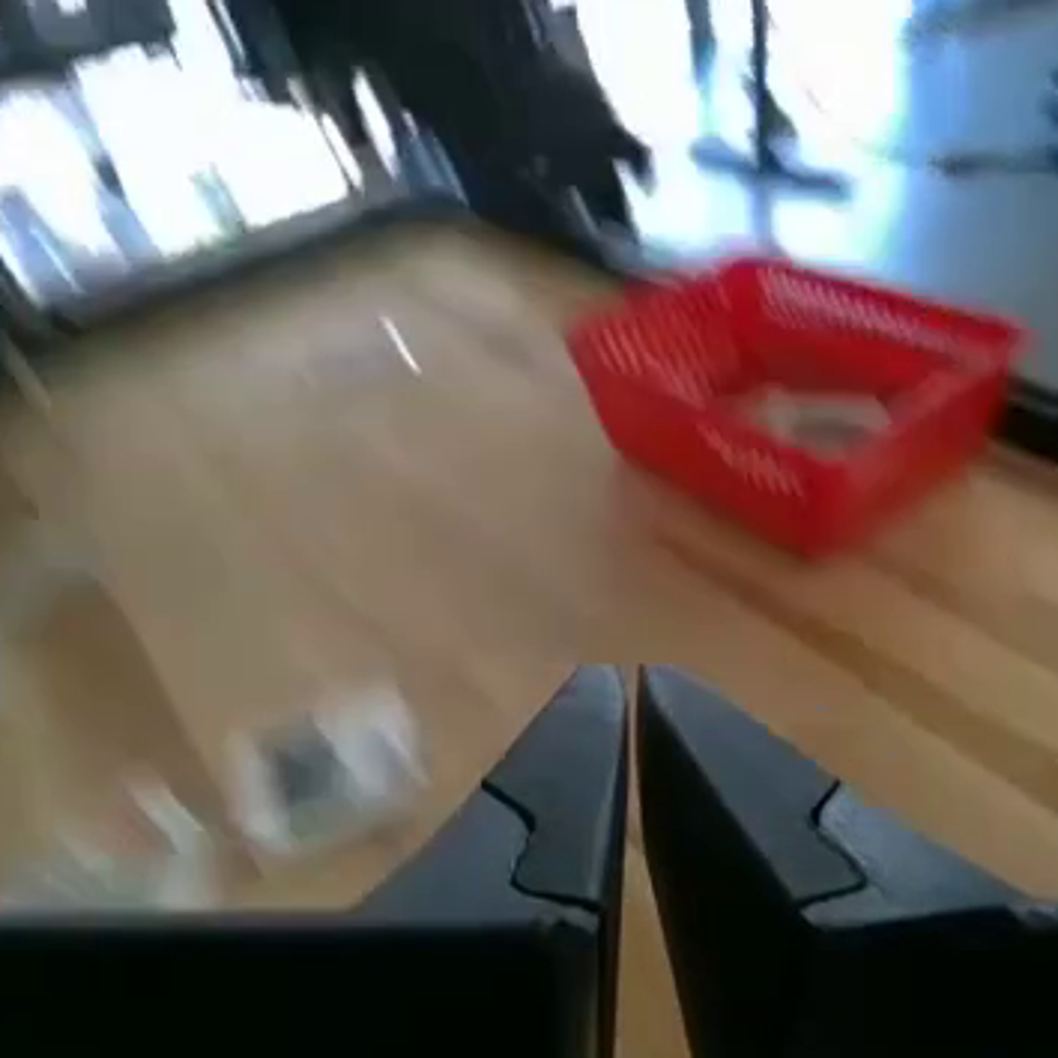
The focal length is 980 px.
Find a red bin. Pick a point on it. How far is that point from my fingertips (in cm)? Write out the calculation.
Where the fingertips would meet: at (639, 701), depth ≈ 10.9 cm
Red bin: at (757, 324), depth ≈ 44.8 cm
Ahead = object depth - fingertip depth = 44.8 - 10.9 = 33.9 cm
Right of the fingertips ≈ 8.7 cm
Down from the fingertips ≈ -11.6 cm
Straight-line distance = √(ahead² + right² + down²) = √(33.9² + 8.7² + (-11.6)²) = 36.9 cm
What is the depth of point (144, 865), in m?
0.298
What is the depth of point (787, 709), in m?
0.309
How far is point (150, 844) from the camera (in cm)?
30.3
